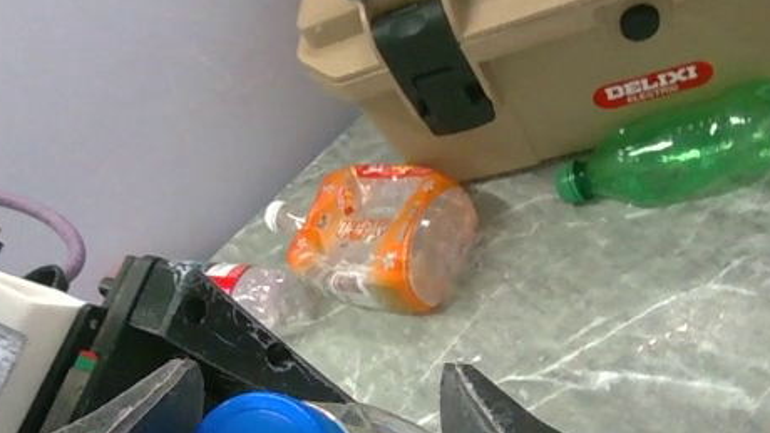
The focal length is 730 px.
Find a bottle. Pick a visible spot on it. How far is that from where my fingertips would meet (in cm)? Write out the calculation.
Where the fingertips would meet: pixel (321, 377), depth ≈ 14.9 cm
Bottle: pixel (693, 151), depth ≈ 48.7 cm
Forward = object depth - fingertip depth = 48.7 - 14.9 = 33.8 cm
Right of the fingertips ≈ 23.8 cm
Down from the fingertips ≈ -10.9 cm
Distance = √(forward² + right² + down²) = √(33.8² + 23.8² + (-10.9)²) = 42.8 cm
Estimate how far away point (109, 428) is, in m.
0.103
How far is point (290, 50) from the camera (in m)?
0.697
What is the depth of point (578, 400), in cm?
49.0
